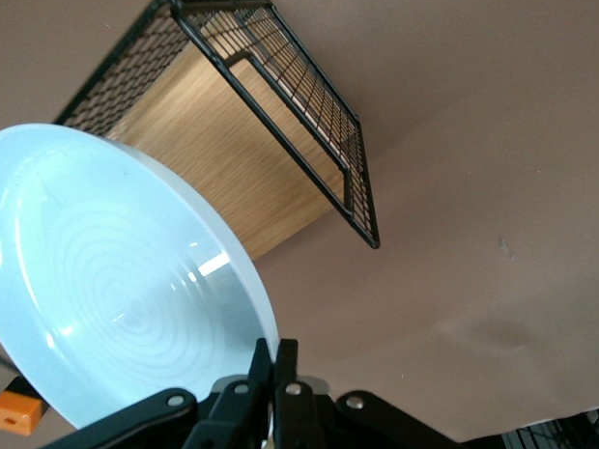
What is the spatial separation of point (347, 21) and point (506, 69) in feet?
0.553

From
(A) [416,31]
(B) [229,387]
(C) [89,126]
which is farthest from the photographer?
(A) [416,31]

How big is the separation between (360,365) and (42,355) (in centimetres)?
52.4

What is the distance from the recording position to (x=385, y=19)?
36.2cm

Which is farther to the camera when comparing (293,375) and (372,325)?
(372,325)

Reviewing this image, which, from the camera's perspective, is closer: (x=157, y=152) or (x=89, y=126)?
(x=89, y=126)

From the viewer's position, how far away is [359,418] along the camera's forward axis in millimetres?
102

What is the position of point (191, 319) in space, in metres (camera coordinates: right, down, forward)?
(-0.051, 0.045, 0.178)

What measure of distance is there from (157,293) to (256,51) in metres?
0.159

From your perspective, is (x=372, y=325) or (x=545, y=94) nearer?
(x=545, y=94)

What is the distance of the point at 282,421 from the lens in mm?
98

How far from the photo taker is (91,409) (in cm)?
20.6

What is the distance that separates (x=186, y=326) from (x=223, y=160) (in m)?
0.139

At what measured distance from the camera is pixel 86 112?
0.191m

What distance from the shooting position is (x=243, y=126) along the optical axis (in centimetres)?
26.4

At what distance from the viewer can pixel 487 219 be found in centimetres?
46.7

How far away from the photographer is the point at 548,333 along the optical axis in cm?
55.9

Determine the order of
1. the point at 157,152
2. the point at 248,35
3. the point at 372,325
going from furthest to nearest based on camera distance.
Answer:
the point at 372,325 > the point at 157,152 > the point at 248,35

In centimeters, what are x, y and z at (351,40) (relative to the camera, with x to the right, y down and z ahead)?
(5.2, -18.5, 37.4)

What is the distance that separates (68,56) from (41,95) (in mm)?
63

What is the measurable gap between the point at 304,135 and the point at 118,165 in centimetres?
14.5

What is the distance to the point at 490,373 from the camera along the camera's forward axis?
24.34 inches

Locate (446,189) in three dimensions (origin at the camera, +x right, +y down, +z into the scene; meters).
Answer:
(0.179, -0.042, 0.451)
